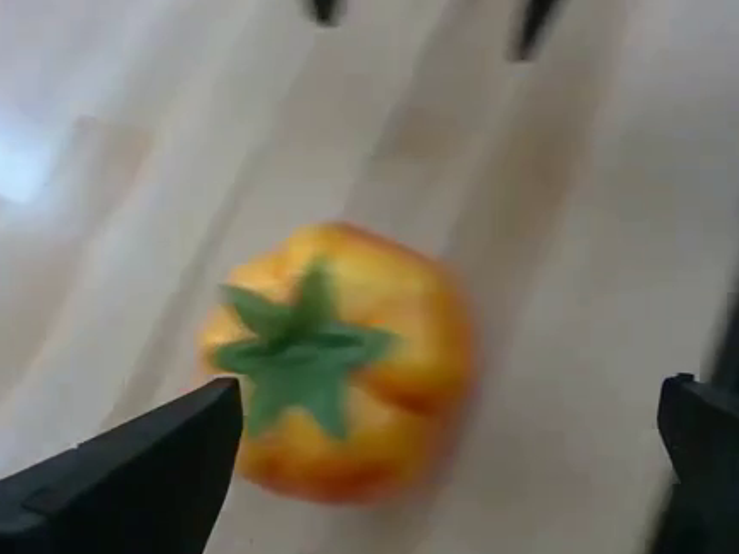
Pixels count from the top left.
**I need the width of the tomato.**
around 7 centimeters

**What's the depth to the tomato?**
around 14 centimeters

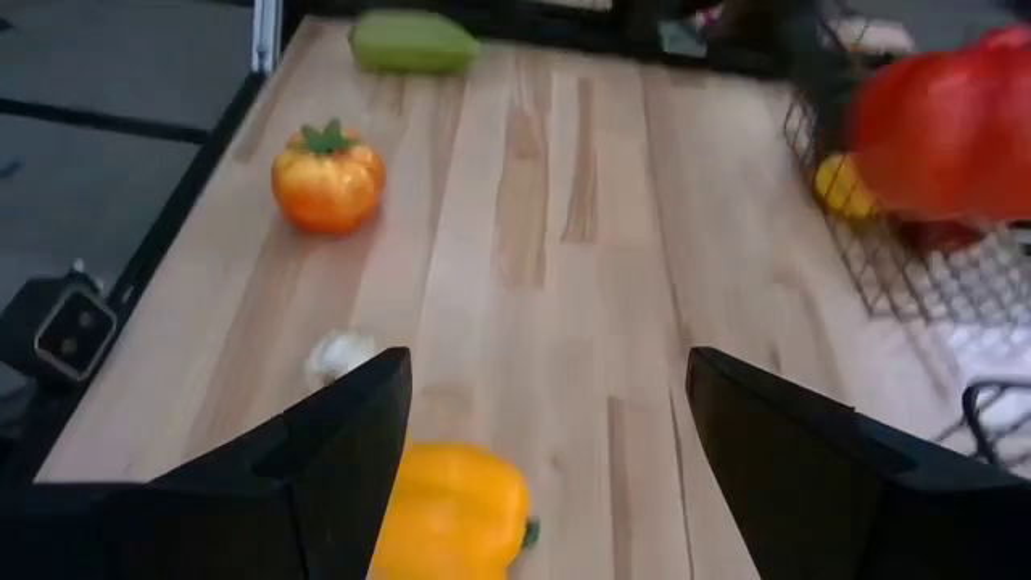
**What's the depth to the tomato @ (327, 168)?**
around 36 centimeters

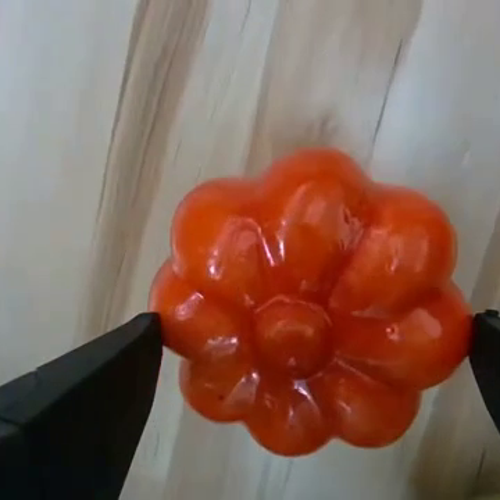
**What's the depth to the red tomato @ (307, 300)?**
around 10 centimeters

